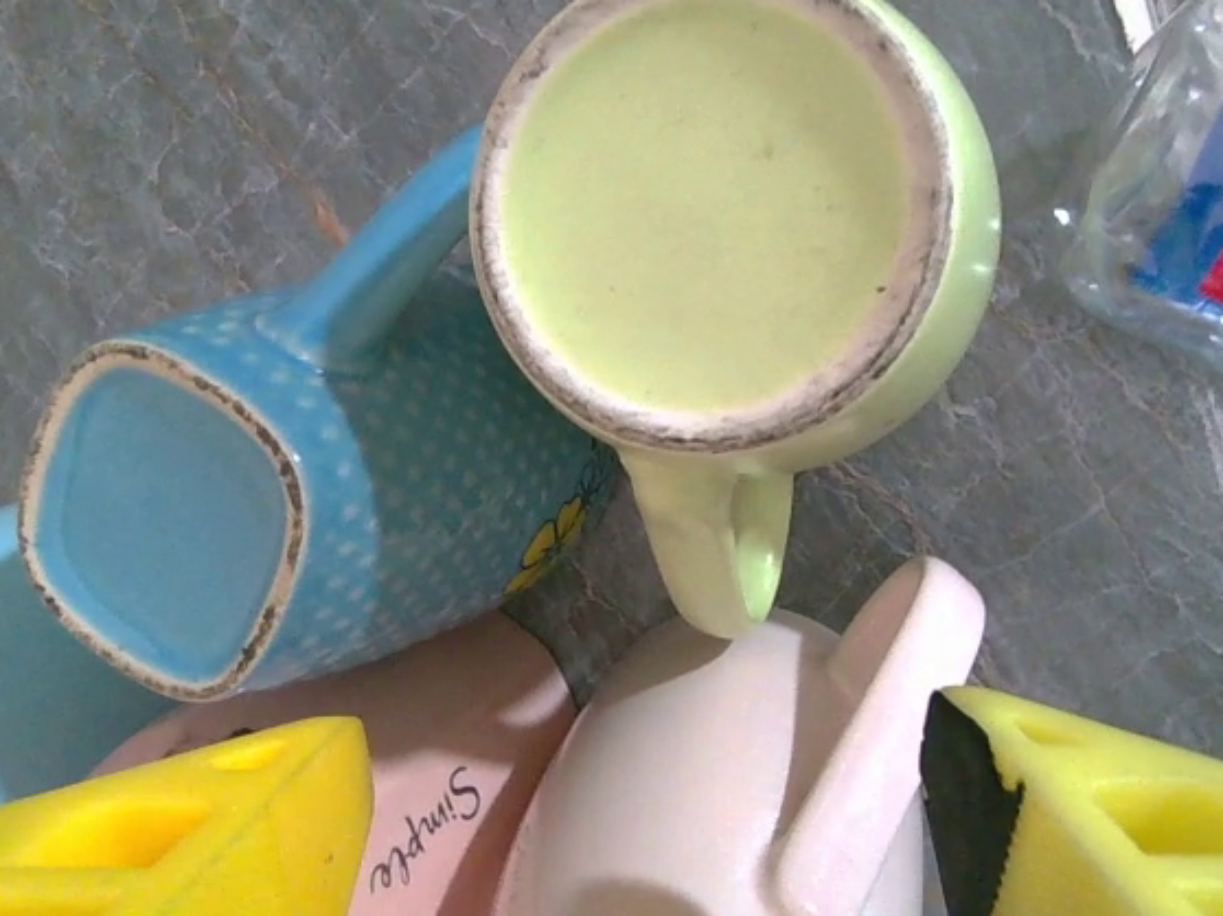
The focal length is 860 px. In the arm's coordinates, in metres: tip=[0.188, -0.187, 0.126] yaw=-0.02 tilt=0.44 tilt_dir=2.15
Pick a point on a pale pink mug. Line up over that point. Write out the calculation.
Pale pink mug: at (687, 860)
Where the gripper would land: (726, 592)
Error right in the picture ≈ -0.001 m
Error up in the picture ≈ -0.033 m
Picture right, in the arm's axes = (cos(yaw), sin(yaw)) = (cos(-0.02), sin(-0.02)) = (1.000, -0.020)
Picture up, in the arm's axes = (-sin(yaw), cos(yaw)) = (0.020, 1.000)
Move = error right · picture right + error up · picture up = -0.001 · (1.000, -0.020) + (-0.033) · (0.020, 1.000) = (-0.002, -0.033) m
New position = tip + move = (0.188, -0.187) + (-0.002, -0.033) = (0.186, -0.220) m
Distance to move = √((-0.002)² + (-0.033)²) = 0.033 m
Lined up before moving (within 0.02 m)? 0.033 ≥ 0.02, so no
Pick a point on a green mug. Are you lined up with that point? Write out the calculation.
Green mug: at (730, 193)
Where the gripper would land: (726, 592)
Error right in the picture ≈ 0.008 m
Error up in the picture ≈ 0.059 m
Picture right, in the arm's axes = (cos(yaw), sin(yaw)) = (cos(-0.02), sin(-0.02)) = (1.000, -0.020)
Picture up, in the arm's axes = (-sin(yaw), cos(yaw)) = (0.020, 1.000)
Move = error right · picture right + error up · picture up = 0.008 · (1.000, -0.020) + 0.059 · (0.020, 1.000) = (0.009, 0.059) m
New position = tip + move = (0.188, -0.187) + (0.009, 0.059) = (0.197, -0.128) m
Distance to move = √(0.009² + 0.059²) = 0.060 m
Lined up (within 0.02 m)? 0.060 ≥ 0.02, so no
